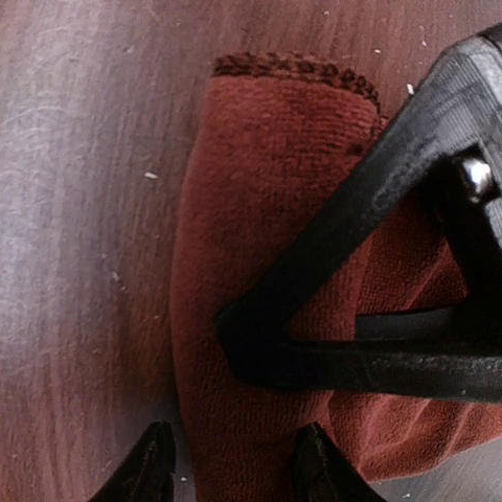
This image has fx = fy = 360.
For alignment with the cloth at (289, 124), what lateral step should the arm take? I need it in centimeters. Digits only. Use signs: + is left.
-1.0
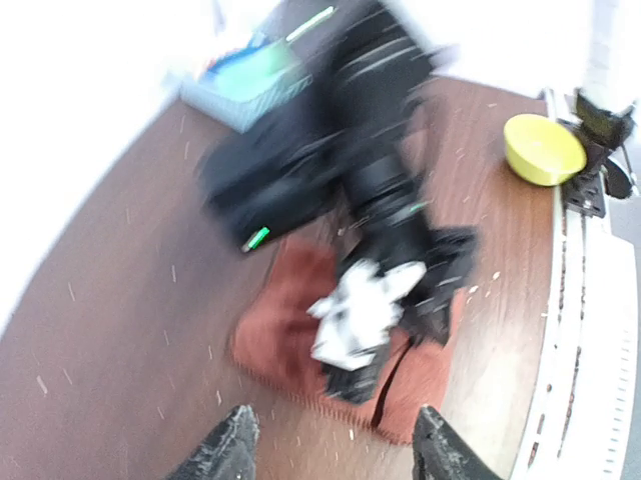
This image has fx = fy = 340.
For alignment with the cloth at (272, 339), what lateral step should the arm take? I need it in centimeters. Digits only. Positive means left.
+5.8
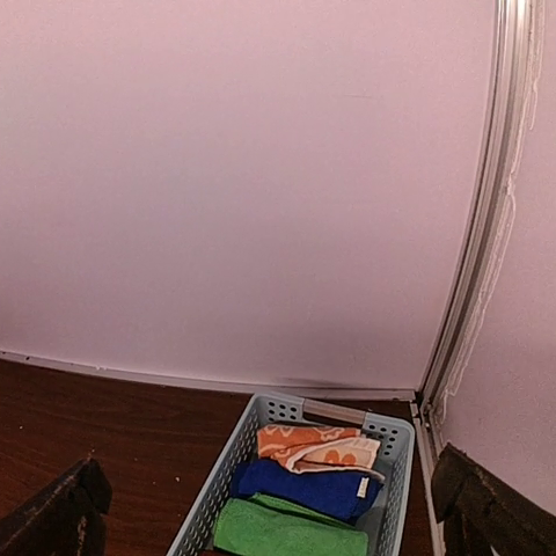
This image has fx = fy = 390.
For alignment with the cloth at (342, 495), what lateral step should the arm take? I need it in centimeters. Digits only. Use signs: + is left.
-8.2
